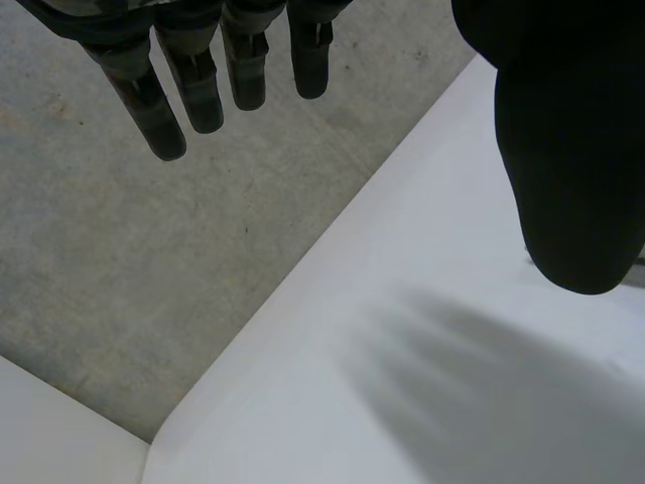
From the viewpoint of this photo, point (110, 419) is 0.605 meters away.
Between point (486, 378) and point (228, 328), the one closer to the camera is point (486, 378).
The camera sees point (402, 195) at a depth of 0.489 meters.
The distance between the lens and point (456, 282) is 0.281 meters.
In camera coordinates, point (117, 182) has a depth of 0.572 meters.
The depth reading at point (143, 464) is 0.563 meters.
